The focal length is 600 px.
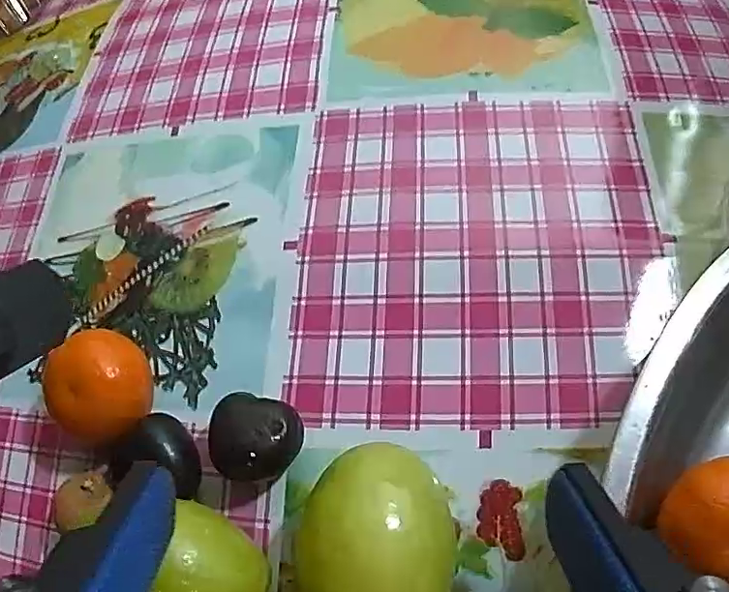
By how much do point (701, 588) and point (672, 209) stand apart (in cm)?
14.3

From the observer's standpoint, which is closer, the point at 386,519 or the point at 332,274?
the point at 386,519

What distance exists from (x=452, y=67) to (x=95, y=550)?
0.206 metres

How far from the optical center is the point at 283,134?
220 mm

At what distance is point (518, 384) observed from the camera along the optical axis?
0.540ft

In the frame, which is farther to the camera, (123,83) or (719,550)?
(123,83)

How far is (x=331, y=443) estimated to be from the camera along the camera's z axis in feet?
0.547

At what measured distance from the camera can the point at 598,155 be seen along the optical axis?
19.3 cm

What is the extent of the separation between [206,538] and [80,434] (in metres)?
0.059

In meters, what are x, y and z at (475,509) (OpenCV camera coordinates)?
(0.030, 0.058, 0.152)

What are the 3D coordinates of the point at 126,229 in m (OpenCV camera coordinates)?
(-0.092, -0.026, 0.215)

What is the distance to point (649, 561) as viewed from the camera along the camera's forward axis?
0.077 m

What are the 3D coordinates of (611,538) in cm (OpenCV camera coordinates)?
(4.0, 3.9, 8.4)

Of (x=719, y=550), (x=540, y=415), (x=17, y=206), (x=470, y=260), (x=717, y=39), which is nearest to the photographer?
(x=719, y=550)

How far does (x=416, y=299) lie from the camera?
18.1 centimetres

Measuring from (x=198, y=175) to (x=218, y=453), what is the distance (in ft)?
0.372

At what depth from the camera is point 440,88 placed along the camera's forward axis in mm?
216

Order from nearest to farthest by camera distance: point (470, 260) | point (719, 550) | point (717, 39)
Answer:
point (719, 550) → point (470, 260) → point (717, 39)

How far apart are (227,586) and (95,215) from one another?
6.30 inches

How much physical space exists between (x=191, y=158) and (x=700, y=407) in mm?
199

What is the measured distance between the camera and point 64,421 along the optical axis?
158 mm

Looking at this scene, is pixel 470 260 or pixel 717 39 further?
pixel 717 39

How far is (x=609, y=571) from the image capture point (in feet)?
0.261
